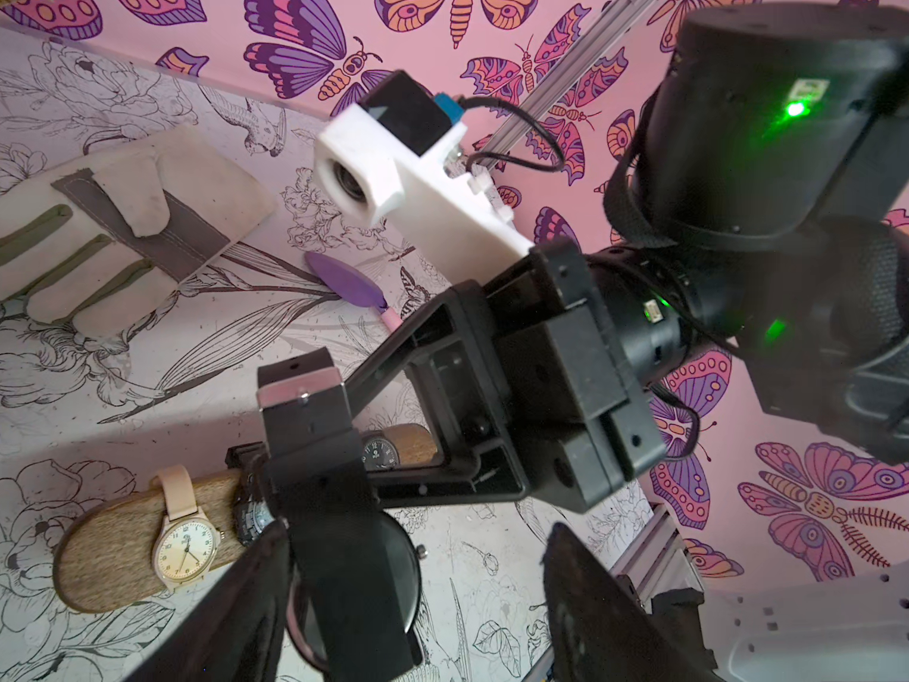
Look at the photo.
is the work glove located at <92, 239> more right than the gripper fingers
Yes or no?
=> no
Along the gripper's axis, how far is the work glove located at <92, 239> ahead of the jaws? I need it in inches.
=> To be level with the work glove located at <92, 239>, the gripper must still advance 10.4 inches.
